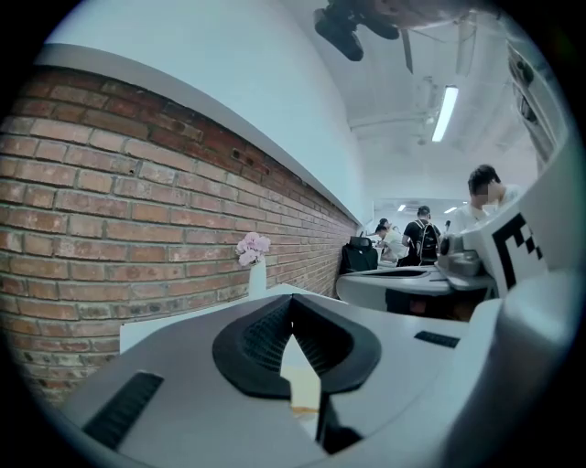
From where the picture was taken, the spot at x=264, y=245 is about 51.7 cm away.
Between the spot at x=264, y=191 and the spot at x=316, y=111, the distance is 72.3 cm.
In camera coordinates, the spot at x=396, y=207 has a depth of 426.6 cm.
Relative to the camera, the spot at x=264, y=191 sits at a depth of 65.5 cm.
